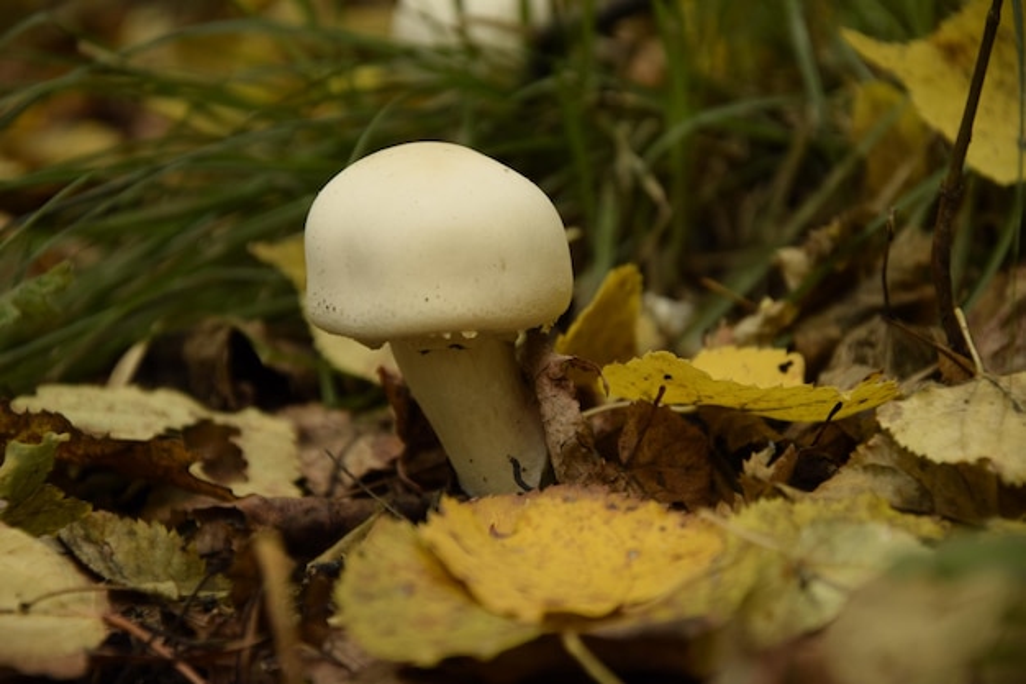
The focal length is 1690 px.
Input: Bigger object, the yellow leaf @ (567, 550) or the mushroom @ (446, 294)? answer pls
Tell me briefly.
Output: The mushroom, in real size.
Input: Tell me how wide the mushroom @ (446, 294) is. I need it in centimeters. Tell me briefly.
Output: The mushroom @ (446, 294): about 5.7 cm.
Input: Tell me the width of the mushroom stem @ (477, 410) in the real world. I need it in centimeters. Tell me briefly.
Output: The mushroom stem @ (477, 410): about 2.5 cm.
